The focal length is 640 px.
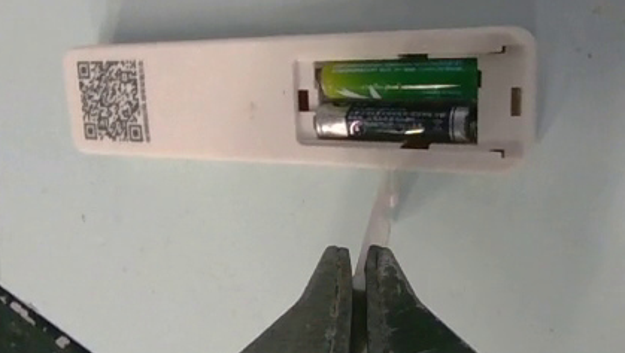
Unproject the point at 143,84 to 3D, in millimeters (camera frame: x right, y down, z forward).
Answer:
(-51, -28, 201)

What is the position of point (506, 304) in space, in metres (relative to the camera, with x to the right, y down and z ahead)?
(0.056, 0.037, 0.180)

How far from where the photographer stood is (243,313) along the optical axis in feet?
0.746

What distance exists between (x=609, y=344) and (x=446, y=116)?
0.077 meters

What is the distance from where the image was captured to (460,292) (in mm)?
186

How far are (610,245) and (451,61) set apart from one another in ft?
0.212

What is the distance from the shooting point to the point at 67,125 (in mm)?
251

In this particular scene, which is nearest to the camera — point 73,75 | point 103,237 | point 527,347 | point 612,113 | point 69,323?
point 612,113

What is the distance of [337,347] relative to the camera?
0.088 metres

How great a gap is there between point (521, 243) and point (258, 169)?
0.285ft

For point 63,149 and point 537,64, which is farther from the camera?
point 63,149

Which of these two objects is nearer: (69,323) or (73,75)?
(73,75)

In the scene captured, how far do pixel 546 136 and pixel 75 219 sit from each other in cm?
18.3

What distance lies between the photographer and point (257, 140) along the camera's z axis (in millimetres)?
186

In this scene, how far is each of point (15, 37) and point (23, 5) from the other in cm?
1.4

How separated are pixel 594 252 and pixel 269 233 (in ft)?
0.336

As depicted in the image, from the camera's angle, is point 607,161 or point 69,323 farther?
point 69,323

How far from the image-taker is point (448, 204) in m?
0.183

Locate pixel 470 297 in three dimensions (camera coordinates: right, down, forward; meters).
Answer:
(0.047, 0.036, 0.185)

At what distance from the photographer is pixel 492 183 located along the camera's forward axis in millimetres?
175

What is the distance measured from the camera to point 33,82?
25.6cm

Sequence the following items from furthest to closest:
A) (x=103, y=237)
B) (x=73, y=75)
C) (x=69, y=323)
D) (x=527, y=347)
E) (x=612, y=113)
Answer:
1. (x=69, y=323)
2. (x=103, y=237)
3. (x=73, y=75)
4. (x=527, y=347)
5. (x=612, y=113)

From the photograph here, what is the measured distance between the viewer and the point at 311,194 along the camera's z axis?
205 mm
